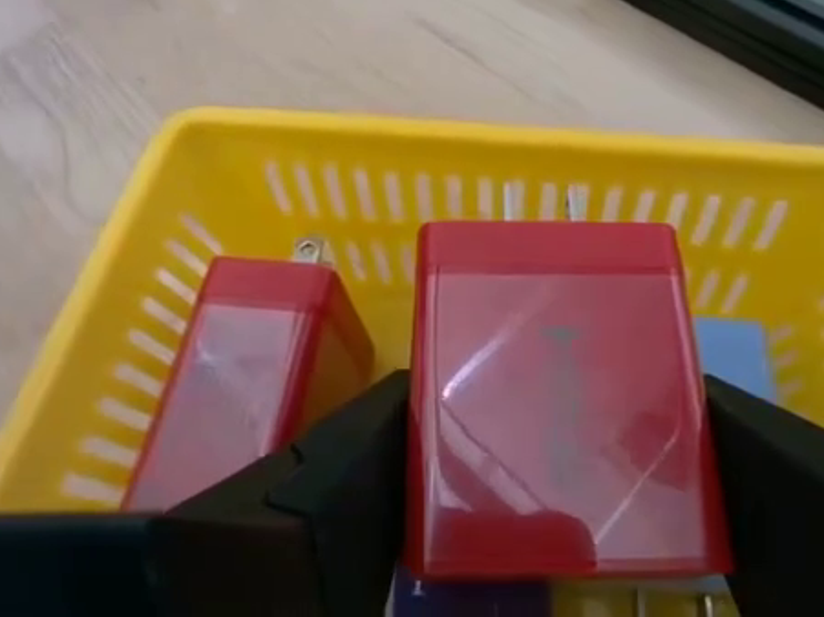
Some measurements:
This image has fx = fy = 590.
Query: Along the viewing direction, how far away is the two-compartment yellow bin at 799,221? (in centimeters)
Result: approx. 11.8 cm
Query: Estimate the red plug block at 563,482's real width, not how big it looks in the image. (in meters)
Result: approx. 0.041 m
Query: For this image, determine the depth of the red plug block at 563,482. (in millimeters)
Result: approx. 78 mm
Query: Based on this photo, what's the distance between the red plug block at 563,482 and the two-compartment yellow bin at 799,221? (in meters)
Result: approx. 0.077 m
